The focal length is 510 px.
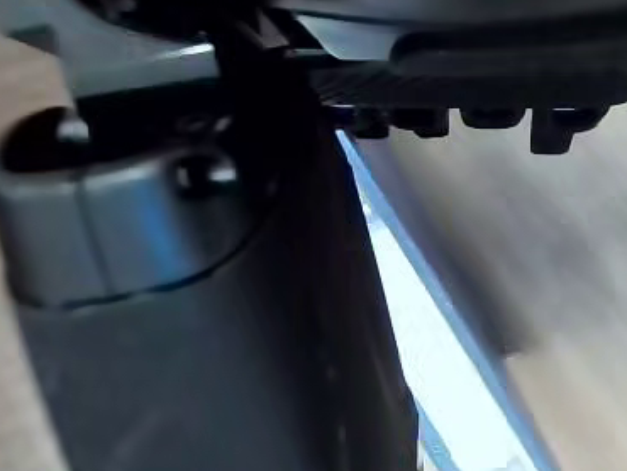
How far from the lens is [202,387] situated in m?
0.05

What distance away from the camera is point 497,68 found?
2.28 inches

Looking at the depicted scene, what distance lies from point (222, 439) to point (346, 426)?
0.047 ft

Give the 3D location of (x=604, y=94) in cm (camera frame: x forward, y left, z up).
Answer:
(6.3, -3.9, 1.9)

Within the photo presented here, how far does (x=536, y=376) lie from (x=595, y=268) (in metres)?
0.10

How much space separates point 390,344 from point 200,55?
4.7 centimetres

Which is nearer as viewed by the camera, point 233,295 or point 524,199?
point 233,295

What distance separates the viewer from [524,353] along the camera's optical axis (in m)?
0.28

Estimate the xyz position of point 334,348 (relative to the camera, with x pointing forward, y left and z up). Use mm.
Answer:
(58, -3, -13)

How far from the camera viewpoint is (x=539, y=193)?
0.22 meters

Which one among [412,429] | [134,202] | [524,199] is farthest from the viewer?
[524,199]

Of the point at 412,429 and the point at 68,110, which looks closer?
the point at 68,110

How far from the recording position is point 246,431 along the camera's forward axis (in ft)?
0.17

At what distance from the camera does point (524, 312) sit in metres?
0.27

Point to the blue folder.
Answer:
(466,427)

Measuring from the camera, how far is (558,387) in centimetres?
27.4

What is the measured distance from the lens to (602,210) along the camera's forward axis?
190mm
